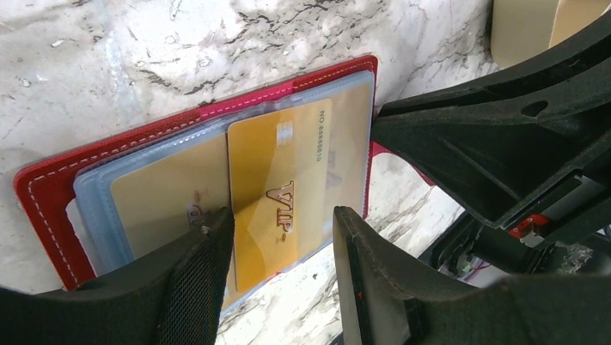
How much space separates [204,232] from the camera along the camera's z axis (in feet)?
0.362

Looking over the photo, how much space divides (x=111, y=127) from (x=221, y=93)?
0.131 ft

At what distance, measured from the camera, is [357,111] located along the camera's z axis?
7.37 inches

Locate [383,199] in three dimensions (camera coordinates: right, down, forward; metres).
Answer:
(0.055, 0.019, 0.263)

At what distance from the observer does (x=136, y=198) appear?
121mm

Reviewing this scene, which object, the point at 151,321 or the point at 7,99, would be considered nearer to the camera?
the point at 151,321

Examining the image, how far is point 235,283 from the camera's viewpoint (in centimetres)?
17.0

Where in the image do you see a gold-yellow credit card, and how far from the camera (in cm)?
(285, 180), 16.8 cm

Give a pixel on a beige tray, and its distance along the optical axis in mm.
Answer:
(526, 9), 240 mm

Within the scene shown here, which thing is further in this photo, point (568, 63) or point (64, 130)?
point (568, 63)

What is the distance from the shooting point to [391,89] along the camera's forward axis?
0.705 ft

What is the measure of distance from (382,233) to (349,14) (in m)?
0.171

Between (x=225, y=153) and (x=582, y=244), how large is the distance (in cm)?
37.2

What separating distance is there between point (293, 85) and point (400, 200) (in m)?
0.159

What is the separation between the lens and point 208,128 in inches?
5.26

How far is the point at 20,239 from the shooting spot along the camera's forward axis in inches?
4.24

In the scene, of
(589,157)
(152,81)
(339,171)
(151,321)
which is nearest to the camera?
(151,321)

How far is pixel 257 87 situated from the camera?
0.147 m

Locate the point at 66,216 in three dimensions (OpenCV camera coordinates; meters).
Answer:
(-0.072, 0.013, 0.111)
